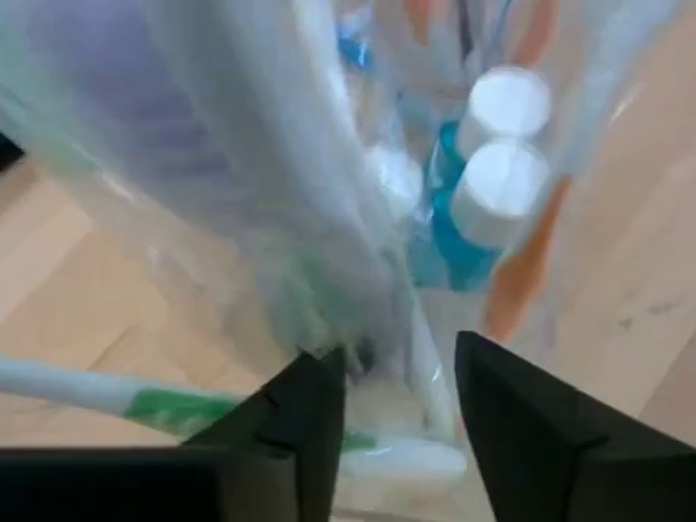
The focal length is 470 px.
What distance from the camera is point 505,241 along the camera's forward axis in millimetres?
125

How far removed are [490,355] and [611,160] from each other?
0.17 metres

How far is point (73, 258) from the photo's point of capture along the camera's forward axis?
220 mm

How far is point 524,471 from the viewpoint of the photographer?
0.07m

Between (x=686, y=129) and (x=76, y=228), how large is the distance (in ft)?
0.97

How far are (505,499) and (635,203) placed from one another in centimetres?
18.0

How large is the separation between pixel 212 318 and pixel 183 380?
28mm

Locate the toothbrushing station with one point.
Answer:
(380, 218)

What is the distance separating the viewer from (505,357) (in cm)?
8.9

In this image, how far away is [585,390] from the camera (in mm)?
186

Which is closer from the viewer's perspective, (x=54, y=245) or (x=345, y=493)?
(x=345, y=493)

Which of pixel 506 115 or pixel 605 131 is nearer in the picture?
pixel 506 115

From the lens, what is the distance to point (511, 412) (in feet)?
0.25

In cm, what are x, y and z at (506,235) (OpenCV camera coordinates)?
(4.2, -0.7, 12.3)

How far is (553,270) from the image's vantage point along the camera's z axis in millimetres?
203

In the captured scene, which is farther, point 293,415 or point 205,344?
point 205,344

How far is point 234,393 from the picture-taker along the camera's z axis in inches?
7.58

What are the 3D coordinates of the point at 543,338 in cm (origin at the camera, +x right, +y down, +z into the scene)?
(8.1, 3.2, 19.3)
